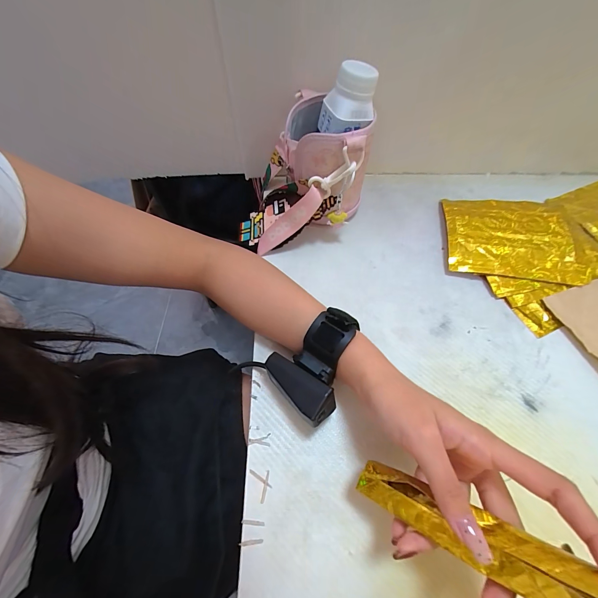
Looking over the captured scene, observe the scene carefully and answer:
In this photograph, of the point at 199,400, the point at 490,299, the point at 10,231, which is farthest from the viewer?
the point at 199,400

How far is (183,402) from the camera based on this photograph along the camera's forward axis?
1.306ft

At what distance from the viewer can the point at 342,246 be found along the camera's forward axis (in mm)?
392

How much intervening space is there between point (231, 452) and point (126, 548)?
0.485 ft

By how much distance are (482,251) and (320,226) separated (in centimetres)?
20.1

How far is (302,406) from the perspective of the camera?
0.814 ft

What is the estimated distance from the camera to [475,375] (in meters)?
0.302

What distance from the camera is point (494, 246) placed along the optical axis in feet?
1.180

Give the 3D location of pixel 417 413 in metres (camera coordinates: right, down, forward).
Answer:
(0.078, 0.075, 0.199)

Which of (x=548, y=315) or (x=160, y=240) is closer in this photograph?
(x=160, y=240)

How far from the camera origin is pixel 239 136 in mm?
395

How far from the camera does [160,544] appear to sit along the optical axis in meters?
0.356

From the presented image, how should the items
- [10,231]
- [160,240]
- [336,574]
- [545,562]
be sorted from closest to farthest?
1. [545,562]
2. [10,231]
3. [336,574]
4. [160,240]

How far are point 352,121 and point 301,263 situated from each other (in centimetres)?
16.4

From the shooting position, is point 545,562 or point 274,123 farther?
point 274,123

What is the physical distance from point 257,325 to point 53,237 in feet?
0.573

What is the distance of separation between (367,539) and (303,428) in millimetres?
94

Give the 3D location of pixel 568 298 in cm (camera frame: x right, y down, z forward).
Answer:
(30.5, 0.0, 33.8)

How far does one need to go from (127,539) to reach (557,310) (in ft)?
1.800

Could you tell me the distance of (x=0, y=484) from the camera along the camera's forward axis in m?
0.214

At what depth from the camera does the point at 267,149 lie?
0.405 meters

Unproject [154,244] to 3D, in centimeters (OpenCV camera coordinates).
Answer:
(-13.1, -5.0, 27.2)

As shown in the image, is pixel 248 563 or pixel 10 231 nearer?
pixel 10 231
